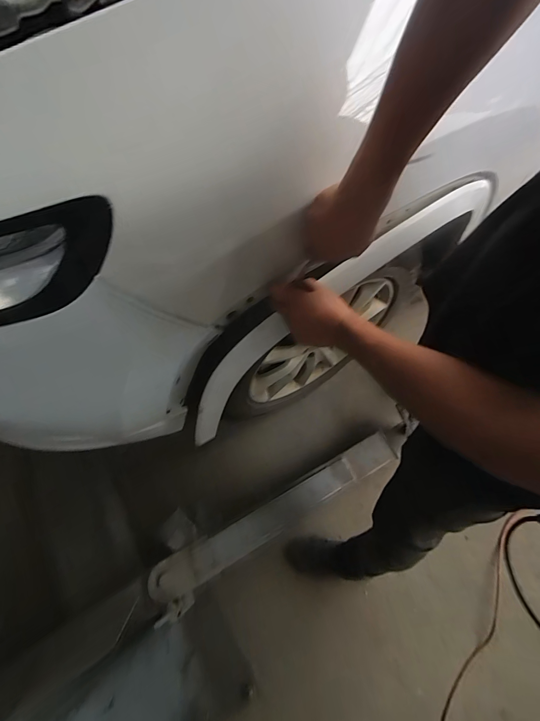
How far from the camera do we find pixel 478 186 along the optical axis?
0.581m

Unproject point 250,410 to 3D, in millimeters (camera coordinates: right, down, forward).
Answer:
(-59, 154, 1028)

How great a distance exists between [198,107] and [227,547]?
37.61 inches

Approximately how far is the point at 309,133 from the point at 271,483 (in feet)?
3.117

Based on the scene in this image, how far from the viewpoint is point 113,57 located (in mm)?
344

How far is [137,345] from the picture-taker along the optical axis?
48.7 centimetres

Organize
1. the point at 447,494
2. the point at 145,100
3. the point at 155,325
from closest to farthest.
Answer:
the point at 145,100
the point at 155,325
the point at 447,494

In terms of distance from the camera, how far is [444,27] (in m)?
0.252

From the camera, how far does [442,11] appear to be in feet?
0.806

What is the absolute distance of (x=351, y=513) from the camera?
0.927m

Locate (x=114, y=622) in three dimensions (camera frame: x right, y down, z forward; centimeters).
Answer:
(-35.3, 59.5, 75.7)

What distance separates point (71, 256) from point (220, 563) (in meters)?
0.844

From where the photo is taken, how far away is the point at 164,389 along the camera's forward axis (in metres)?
0.634

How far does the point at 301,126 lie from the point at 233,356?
0.331 meters

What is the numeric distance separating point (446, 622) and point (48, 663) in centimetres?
101.0

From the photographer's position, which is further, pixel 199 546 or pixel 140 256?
pixel 199 546

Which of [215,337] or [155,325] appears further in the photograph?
[215,337]

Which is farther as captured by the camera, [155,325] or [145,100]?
[155,325]

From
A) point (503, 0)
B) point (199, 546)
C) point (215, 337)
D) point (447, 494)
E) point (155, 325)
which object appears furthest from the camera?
point (199, 546)

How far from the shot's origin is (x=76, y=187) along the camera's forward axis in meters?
0.396

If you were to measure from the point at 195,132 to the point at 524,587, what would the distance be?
4.761ft

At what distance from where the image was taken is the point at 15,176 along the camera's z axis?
371mm

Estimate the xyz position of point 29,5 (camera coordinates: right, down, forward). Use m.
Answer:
(-0.443, -0.654, 0.614)
